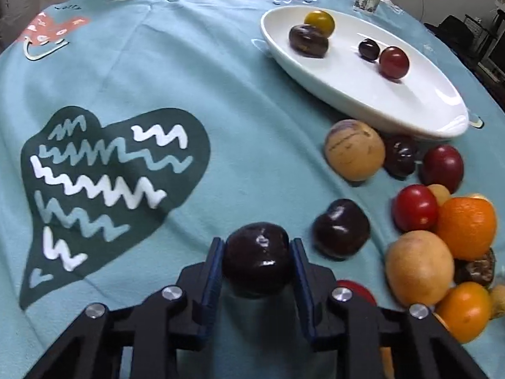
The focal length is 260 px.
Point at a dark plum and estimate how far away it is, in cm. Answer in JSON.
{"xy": [256, 264], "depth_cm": 10.5}
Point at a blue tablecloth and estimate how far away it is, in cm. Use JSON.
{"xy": [248, 88], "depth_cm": 20.6}
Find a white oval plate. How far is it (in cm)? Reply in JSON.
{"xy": [416, 100], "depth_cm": 25.1}
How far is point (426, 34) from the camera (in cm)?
46.4
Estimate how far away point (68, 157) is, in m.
0.142
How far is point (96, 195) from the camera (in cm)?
13.2
